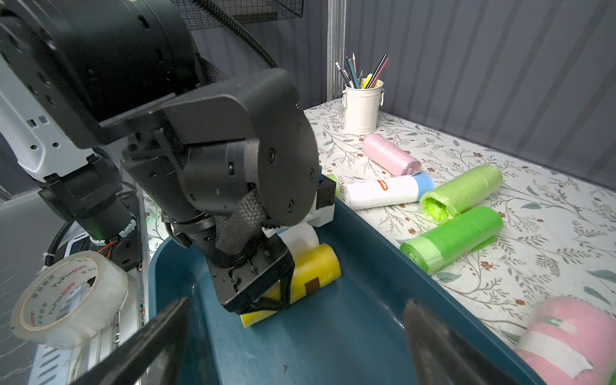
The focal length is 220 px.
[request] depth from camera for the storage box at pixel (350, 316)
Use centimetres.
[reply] Estimated at 26 cm.
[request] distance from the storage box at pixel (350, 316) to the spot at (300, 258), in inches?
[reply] roughly 3 in
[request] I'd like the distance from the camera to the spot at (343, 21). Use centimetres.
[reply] 74 cm.
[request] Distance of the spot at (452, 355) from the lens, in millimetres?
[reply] About 67 mm.
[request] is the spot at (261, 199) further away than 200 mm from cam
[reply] no
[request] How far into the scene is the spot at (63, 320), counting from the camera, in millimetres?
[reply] I'd estimate 240 mm.
